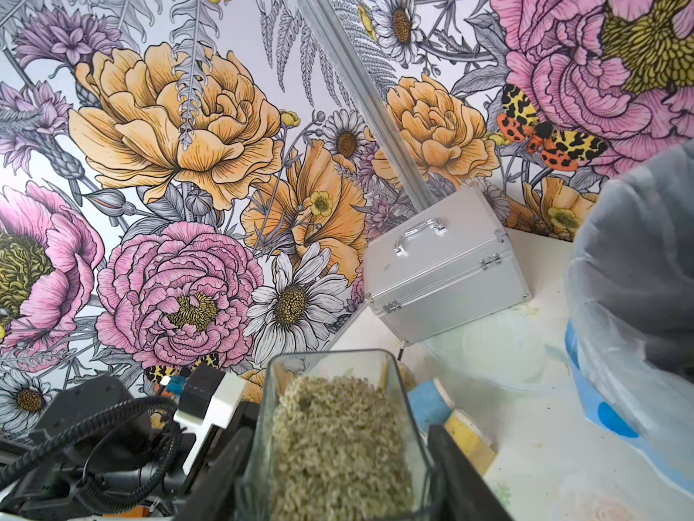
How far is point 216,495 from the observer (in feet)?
0.200

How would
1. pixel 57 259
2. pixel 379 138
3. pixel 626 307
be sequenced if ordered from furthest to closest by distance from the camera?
pixel 379 138, pixel 57 259, pixel 626 307

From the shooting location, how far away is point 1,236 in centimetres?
47.9

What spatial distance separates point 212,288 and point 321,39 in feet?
1.779

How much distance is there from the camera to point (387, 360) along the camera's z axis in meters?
0.107

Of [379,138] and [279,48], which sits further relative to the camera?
[379,138]

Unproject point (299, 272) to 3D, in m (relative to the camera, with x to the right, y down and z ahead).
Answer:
(-0.121, 0.030, 0.731)

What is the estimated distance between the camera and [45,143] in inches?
18.72

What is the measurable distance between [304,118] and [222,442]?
0.580 m

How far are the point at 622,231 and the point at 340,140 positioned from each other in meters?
0.554

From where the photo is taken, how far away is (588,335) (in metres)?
0.199

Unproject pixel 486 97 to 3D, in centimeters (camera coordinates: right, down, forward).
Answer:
(21.5, -23.4, 46.9)

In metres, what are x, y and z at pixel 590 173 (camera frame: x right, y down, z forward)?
(0.348, -0.115, 0.436)

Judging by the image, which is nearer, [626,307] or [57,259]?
[626,307]

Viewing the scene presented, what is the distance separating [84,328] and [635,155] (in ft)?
3.050

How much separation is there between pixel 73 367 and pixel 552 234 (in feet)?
3.244

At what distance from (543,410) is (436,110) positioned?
1.626 feet

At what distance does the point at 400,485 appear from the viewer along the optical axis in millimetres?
76

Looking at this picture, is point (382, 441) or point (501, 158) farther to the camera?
point (501, 158)

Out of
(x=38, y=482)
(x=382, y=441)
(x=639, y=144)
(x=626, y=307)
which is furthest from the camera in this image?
(x=639, y=144)

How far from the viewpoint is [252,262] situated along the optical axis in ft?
2.209

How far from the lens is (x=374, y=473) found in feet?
0.251

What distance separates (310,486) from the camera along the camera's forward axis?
7.4cm
